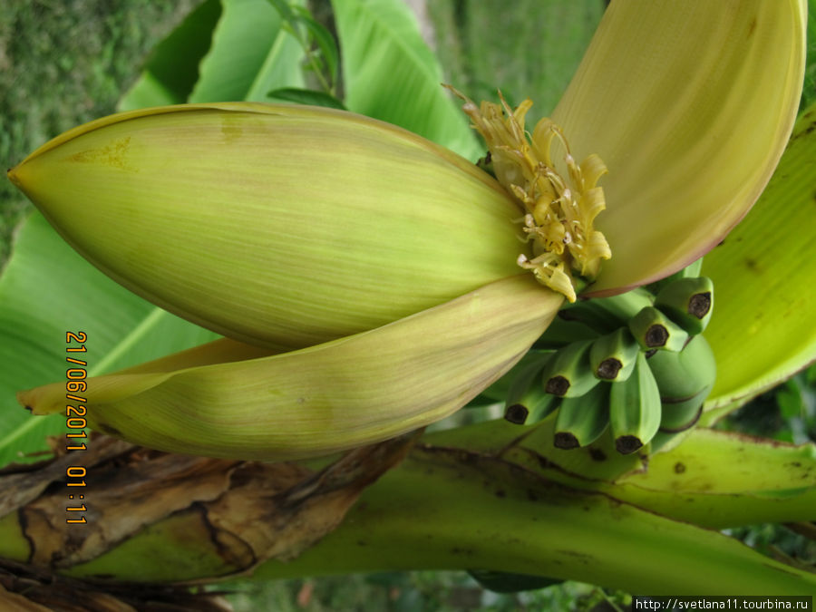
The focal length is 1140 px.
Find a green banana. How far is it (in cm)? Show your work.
Position in the image: (635, 409)
Edges: (627, 453), (643, 354)
Apparent span = √((643 - 627)² + (453 - 354)²) = 100 px
Physical span ≈ 4.6 cm
Distance from the camera = focal length · physical span / apparent span = 1140 · 4.6 / 100 = 52.4 cm
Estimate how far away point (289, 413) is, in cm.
44.2
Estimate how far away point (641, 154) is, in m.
0.491
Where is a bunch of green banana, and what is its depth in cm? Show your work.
Position in the image: (621, 367)
Edges: (509, 420), (710, 316)
Apparent span = √((710 - 509)² + (420 - 316)²) = 226 px
Physical span ≈ 10.5 cm
Distance from the camera = focal length · physical span / apparent span = 1140 · 10.5 / 226 = 53.0 cm
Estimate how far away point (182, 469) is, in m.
0.589
